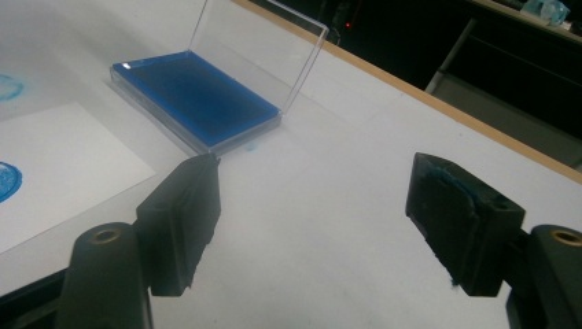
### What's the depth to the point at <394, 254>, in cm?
20.6

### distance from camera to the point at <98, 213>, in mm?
174

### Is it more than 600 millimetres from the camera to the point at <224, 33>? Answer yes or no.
No

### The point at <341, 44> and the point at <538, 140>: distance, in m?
1.180

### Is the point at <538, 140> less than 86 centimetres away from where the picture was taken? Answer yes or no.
No

